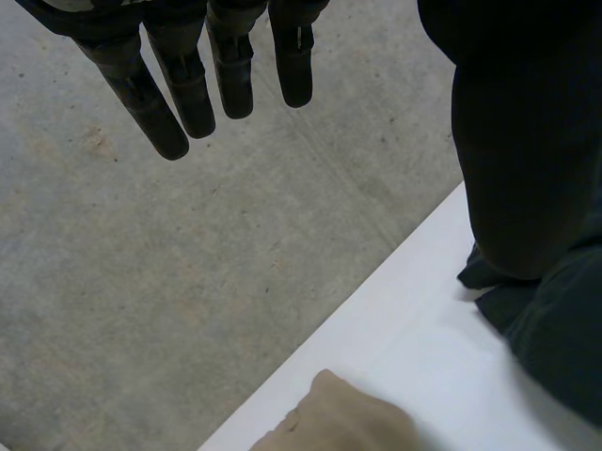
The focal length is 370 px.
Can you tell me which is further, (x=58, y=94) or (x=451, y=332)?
(x=58, y=94)

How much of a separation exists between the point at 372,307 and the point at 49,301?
0.421m

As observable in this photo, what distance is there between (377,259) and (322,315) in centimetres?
13.1

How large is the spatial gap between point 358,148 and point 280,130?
0.134m

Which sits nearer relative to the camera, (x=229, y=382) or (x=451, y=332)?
(x=451, y=332)

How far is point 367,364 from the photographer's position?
1.326ft

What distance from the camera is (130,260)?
19.56 inches

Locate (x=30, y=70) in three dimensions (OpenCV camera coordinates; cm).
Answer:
(-34.3, -20.0, 46.3)

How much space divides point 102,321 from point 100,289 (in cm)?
4.3

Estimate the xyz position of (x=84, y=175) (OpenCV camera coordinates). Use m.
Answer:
(-0.285, -0.070, 0.481)

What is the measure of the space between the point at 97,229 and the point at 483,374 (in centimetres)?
47.2

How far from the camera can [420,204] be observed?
64.4 centimetres

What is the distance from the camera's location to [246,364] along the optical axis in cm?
54.6

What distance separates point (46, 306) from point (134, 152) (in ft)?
0.749

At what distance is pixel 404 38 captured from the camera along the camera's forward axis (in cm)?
63.7

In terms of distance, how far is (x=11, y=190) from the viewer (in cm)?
45.6

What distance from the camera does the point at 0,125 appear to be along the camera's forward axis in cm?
45.3

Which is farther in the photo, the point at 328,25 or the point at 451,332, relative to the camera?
the point at 328,25

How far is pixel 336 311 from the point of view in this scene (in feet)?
1.904

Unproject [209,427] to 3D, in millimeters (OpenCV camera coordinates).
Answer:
(-133, 287, 529)

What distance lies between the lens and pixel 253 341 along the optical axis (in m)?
0.549
